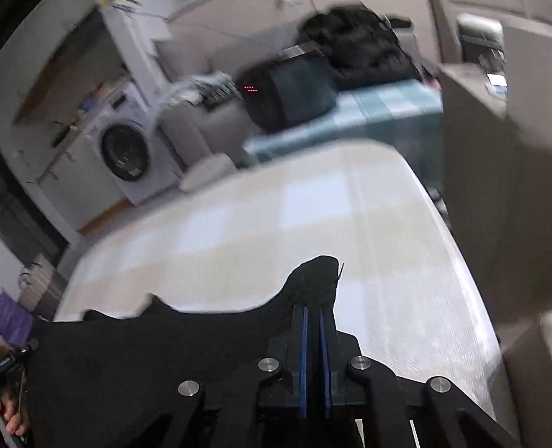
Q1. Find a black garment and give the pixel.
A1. column 152, row 347

